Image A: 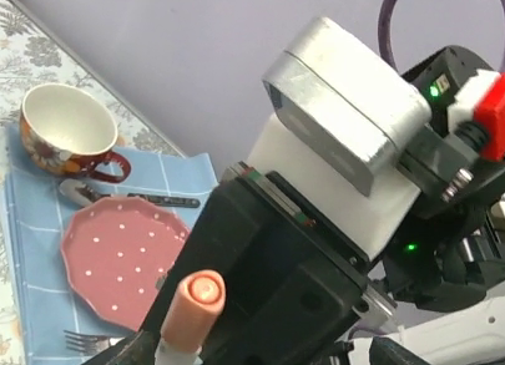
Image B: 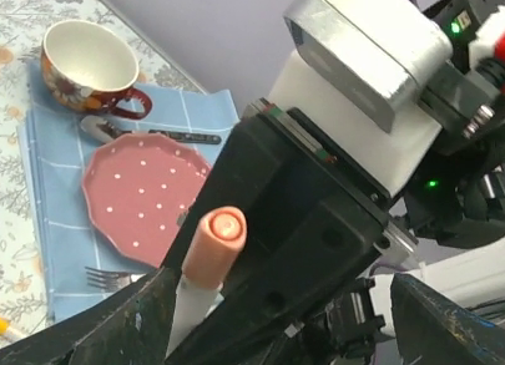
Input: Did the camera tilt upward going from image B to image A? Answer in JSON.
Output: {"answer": "yes"}
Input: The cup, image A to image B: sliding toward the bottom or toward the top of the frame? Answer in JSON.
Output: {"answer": "toward the top"}
